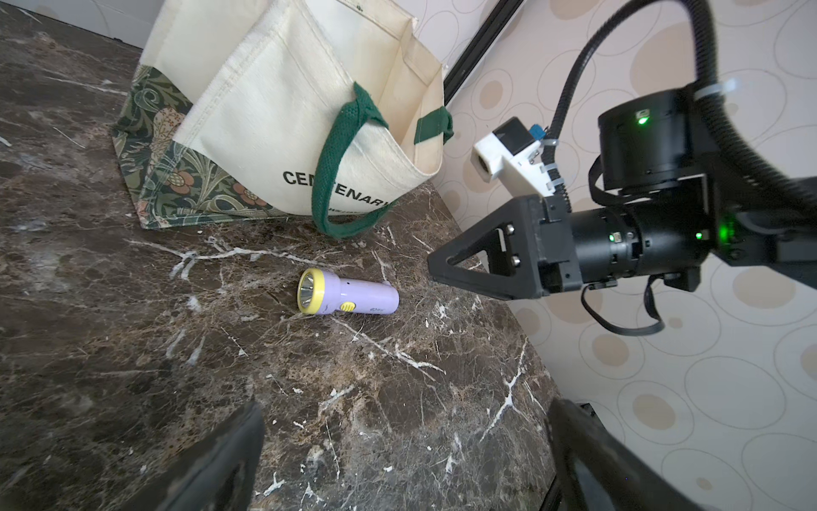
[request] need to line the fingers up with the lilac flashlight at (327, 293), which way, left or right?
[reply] Left.
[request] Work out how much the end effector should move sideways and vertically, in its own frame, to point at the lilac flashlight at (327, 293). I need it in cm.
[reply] Left 7.9 centimetres, then down 7.8 centimetres.
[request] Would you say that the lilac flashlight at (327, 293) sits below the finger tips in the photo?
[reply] No.
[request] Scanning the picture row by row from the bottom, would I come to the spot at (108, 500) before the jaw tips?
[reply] Yes.
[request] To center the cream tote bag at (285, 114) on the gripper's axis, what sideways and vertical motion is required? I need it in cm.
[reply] Left 9.0 centimetres, then up 7.9 centimetres.
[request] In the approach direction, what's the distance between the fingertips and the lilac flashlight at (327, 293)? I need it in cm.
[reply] Around 18.4 centimetres.
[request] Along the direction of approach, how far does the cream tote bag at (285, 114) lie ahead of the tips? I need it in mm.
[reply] Around 176 millimetres.
